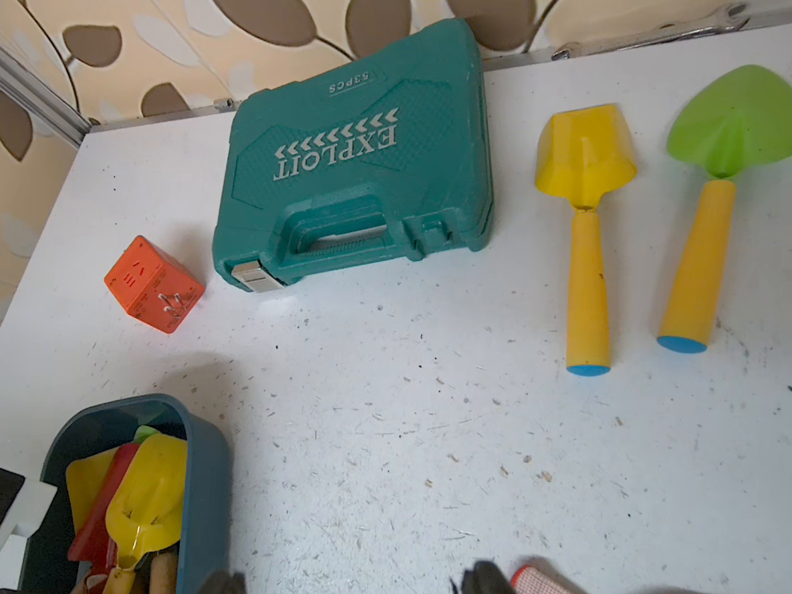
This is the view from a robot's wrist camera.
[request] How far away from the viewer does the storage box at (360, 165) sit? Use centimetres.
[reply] 36.4
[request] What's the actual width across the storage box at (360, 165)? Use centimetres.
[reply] 23.5
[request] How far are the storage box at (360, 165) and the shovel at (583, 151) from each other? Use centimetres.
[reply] 16.3
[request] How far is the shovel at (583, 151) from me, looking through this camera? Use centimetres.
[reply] 32.4
